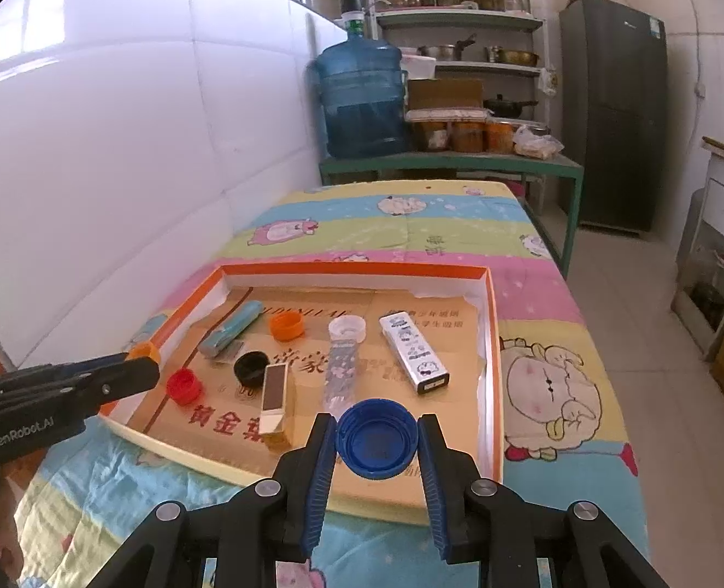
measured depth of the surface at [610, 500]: 13.2 centimetres
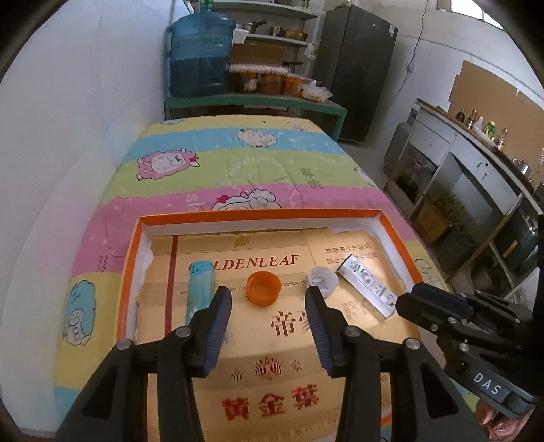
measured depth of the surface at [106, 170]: 27.3 centimetres
